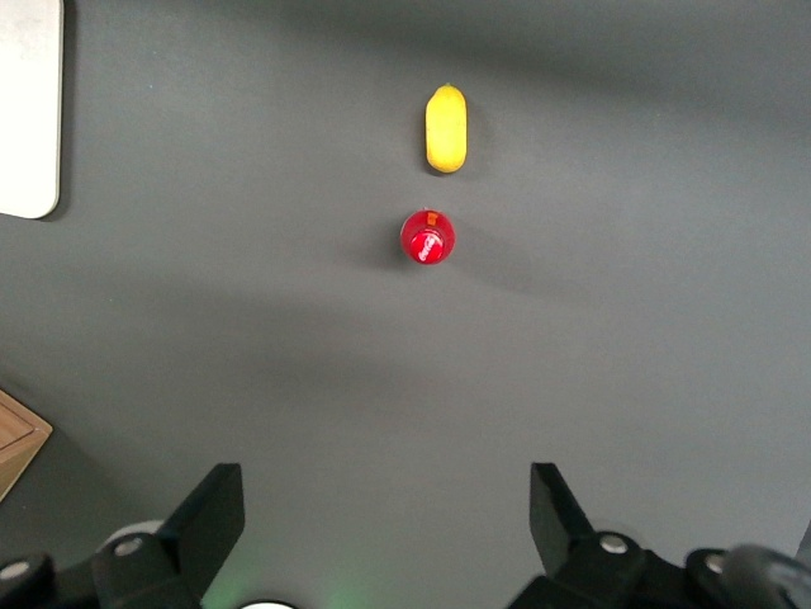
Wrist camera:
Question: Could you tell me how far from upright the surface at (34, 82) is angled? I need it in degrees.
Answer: 89

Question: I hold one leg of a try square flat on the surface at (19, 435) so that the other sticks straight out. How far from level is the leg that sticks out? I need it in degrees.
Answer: 2

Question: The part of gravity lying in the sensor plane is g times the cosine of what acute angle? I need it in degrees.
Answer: 77

